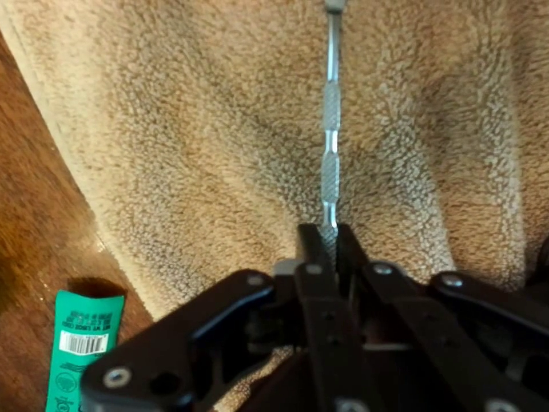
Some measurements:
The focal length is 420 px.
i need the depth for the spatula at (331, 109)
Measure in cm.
17.3 cm.
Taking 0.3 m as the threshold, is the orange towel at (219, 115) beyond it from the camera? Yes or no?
No
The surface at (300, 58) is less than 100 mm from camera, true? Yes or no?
No
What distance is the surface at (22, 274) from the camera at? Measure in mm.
I'd estimate 199 mm.
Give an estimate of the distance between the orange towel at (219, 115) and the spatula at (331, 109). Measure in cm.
approx 4.6 cm
